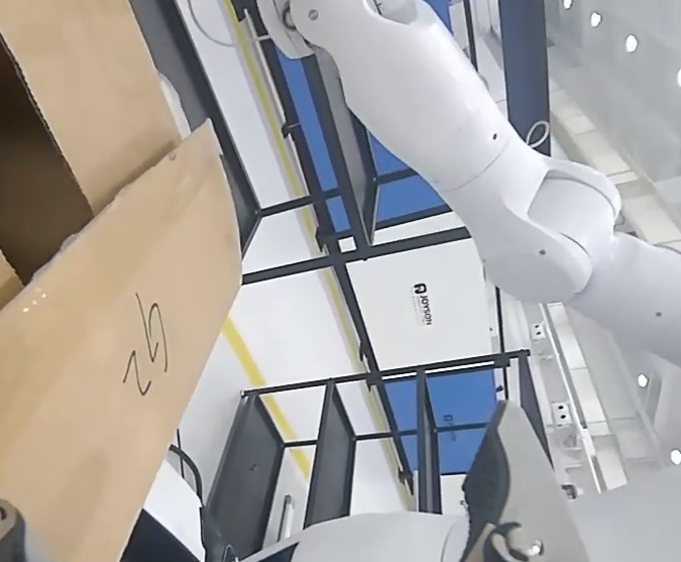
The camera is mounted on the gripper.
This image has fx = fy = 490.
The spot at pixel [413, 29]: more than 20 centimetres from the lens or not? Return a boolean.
True
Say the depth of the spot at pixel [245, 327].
218 centimetres
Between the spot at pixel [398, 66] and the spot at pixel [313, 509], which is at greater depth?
The spot at pixel [313, 509]
